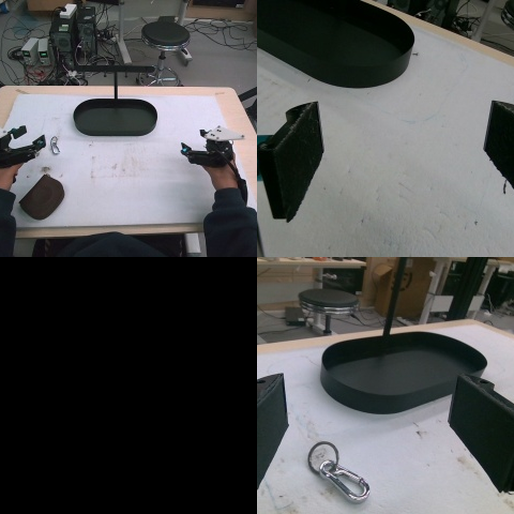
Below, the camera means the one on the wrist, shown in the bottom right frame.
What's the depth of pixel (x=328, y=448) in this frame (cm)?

about 23.1cm

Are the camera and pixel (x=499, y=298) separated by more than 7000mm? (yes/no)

no

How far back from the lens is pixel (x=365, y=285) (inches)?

about 109.9in

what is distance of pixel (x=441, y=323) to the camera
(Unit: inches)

about 26.5in

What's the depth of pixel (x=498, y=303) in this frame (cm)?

about 392.0cm

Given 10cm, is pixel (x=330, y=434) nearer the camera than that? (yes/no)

no

